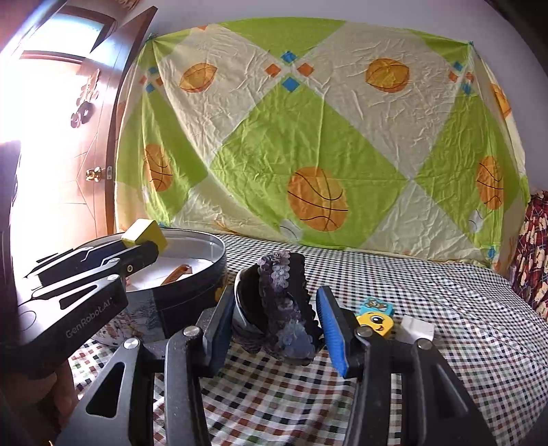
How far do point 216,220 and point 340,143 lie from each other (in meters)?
0.41

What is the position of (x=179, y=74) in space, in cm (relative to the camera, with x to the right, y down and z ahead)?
(-32.7, -54.1, 49.5)

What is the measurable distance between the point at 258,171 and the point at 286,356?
491 millimetres

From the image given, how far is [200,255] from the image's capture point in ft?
1.26

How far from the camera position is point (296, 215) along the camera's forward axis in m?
0.54

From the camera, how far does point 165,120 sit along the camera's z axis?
551 millimetres

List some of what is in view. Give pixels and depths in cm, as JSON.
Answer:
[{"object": "yellow block", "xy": [145, 233], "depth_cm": 14.8}, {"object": "dark sequined hair clip", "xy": [284, 302], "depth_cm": 10.2}, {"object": "yellow cartoon-face tile", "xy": [375, 321], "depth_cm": 19.7}, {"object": "brown comb", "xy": [179, 272], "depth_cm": 30.3}]

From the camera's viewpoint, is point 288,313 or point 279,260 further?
point 279,260

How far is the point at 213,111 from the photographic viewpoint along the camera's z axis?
19.99 inches

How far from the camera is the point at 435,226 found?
0.44 meters

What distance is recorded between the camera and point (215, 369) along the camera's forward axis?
6.3 centimetres

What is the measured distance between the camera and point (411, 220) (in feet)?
1.51

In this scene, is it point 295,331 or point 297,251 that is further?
point 297,251

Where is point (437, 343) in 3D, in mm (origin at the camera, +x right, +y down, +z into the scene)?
(202, 134, 181)

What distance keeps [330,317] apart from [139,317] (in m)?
0.17

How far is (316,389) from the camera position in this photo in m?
0.14

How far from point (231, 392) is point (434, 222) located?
0.57 metres

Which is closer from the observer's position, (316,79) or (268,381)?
(268,381)
